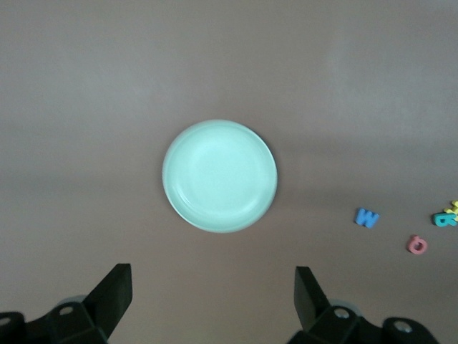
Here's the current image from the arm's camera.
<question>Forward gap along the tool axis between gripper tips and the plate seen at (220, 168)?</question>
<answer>About 350 mm.</answer>
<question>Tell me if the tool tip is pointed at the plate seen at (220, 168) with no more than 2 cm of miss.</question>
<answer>no</answer>
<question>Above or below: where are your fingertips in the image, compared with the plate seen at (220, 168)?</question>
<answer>Below.</answer>
